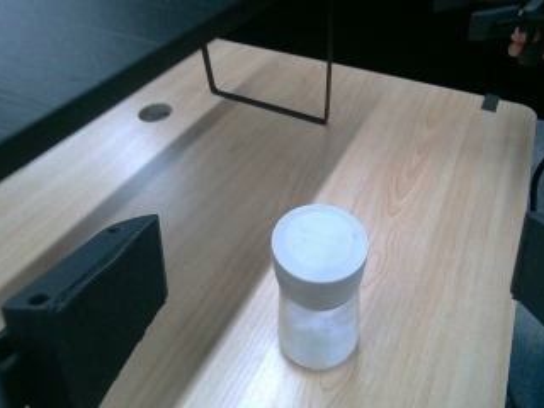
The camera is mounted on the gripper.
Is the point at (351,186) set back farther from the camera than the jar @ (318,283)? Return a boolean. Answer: True
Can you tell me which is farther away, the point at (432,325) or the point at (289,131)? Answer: The point at (289,131).
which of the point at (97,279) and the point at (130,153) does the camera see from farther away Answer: The point at (130,153).
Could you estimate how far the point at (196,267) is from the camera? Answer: About 35.9 centimeters.
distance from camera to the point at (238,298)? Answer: About 33.2 centimeters.
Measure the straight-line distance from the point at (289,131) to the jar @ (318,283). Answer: About 32.4 centimeters.
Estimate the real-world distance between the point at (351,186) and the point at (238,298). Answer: About 18.2 centimeters.
